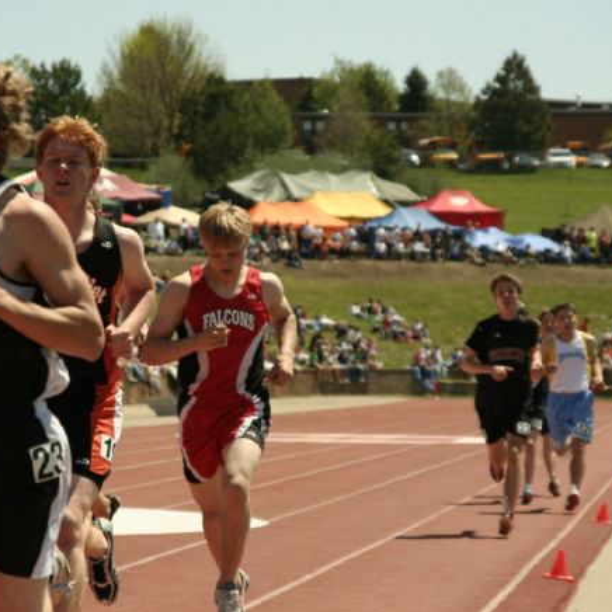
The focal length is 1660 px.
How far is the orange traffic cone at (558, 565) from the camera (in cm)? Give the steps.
Opposite edges: (561, 548), (561, 580)
Real span ≈ 22.3 cm
Span in the image = 580 - 548 = 32 px
Distance from the camera = focal length * real span / span in the image = 1660 * 22.3 / 32 = 1156.8 cm
